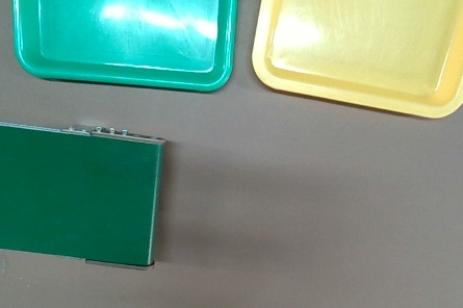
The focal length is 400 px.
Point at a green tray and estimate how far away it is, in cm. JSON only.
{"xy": [147, 20], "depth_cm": 47.8}
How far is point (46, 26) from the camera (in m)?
0.48
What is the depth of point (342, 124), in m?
0.52
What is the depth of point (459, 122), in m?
0.52
